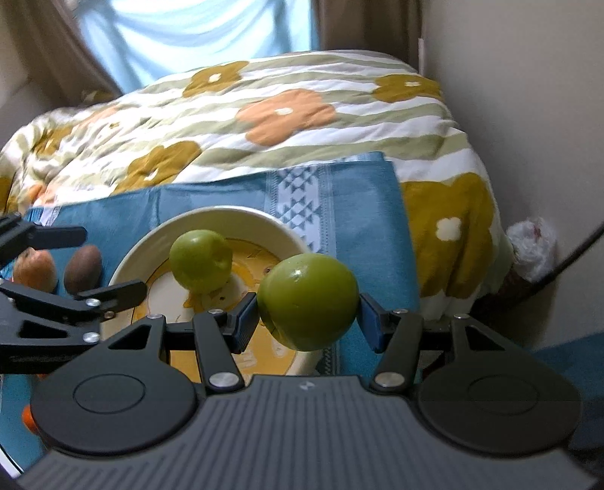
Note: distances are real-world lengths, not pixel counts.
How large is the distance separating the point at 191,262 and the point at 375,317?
0.15m

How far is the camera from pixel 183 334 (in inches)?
3.33

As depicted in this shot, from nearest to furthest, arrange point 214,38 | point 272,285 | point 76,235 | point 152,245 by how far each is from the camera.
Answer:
point 272,285, point 76,235, point 152,245, point 214,38

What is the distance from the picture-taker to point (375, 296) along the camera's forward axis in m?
0.21

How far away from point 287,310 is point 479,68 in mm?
947

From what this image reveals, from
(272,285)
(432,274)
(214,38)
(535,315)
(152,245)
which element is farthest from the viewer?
(214,38)

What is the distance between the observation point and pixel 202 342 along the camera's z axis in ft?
0.24

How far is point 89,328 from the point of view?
0.10 metres

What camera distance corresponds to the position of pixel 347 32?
1.03 meters

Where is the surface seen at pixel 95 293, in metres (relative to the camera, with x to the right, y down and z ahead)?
(-0.114, 0.034, 0.120)

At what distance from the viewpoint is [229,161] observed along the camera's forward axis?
65.1 centimetres

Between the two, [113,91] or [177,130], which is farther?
[113,91]

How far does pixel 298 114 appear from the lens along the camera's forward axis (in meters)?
0.72

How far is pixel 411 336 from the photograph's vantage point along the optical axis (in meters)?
0.08

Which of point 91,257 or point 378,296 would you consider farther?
point 91,257

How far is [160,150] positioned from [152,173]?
0.08 meters

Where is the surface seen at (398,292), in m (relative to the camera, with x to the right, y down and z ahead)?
(0.073, 0.048, 0.209)

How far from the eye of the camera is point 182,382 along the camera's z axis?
0.05 meters

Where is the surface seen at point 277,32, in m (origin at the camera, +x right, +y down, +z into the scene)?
(-0.142, -1.015, 1.169)

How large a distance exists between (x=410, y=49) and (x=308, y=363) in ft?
4.39

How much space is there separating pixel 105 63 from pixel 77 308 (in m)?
1.79

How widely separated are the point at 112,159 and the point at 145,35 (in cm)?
89.6

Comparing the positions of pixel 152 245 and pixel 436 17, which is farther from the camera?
pixel 436 17
